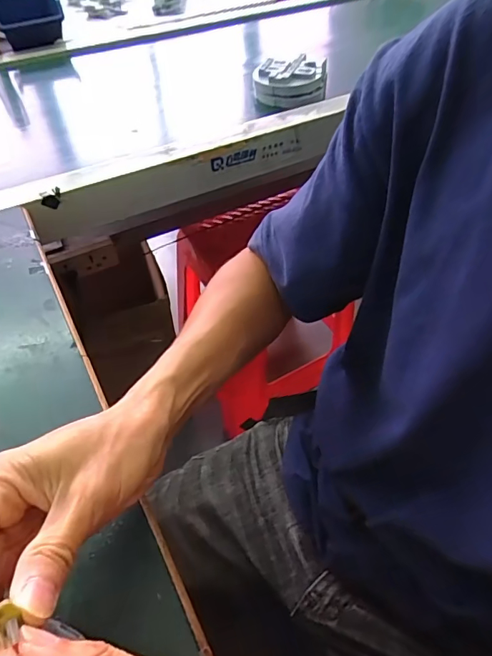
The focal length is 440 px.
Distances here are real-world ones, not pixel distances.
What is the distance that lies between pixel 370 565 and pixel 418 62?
0.393 metres

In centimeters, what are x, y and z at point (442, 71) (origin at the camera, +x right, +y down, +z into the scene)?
(10.4, -13.6, 23.5)

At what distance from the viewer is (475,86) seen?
228 mm

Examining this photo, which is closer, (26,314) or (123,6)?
(26,314)

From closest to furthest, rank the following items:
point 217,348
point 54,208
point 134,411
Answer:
point 134,411 → point 217,348 → point 54,208

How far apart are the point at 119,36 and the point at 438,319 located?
0.984 metres

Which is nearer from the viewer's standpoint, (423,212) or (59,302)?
(423,212)

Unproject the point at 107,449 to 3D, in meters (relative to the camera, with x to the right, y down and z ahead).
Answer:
(-0.072, 0.064, 0.232)

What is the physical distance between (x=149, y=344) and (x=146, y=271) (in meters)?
0.146

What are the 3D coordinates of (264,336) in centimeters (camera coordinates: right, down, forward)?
(1.6, 0.8, 38.8)

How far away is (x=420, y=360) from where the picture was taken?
0.283 metres

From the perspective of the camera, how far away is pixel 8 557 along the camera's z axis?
0.746 ft

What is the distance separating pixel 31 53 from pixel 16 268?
58.2 centimetres

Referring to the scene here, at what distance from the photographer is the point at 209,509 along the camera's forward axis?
0.502 meters

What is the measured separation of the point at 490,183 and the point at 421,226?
0.047m

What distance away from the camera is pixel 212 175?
1.947 ft

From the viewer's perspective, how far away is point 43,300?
40.5cm

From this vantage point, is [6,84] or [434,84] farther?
[6,84]

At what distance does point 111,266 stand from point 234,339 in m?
0.547

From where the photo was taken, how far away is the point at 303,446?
0.490 metres

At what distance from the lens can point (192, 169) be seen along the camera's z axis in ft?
1.874

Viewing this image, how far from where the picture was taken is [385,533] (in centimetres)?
35.8

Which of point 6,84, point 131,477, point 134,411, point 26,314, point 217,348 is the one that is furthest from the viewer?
point 6,84
